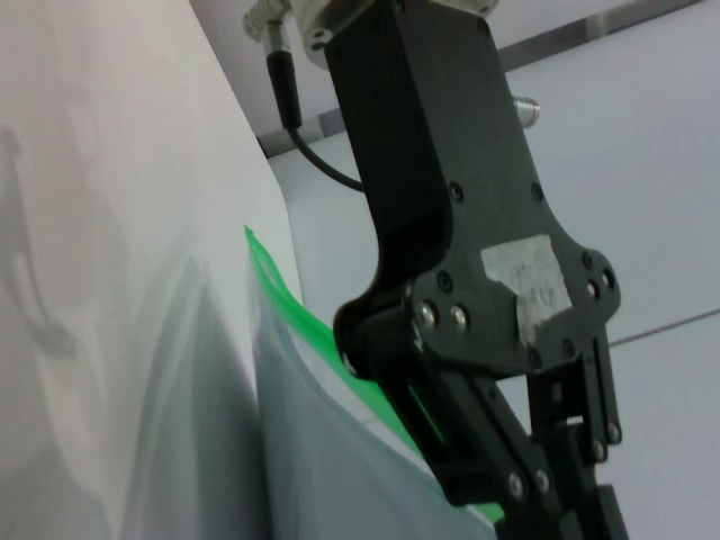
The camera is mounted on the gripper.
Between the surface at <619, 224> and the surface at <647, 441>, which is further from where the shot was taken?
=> The surface at <619, 224>
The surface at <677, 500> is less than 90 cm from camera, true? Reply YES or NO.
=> YES
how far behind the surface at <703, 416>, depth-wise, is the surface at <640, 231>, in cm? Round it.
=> 11 cm
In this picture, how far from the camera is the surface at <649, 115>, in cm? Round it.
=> 71 cm
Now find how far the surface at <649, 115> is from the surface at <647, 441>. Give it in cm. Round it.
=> 35 cm
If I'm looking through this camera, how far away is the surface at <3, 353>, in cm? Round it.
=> 17 cm
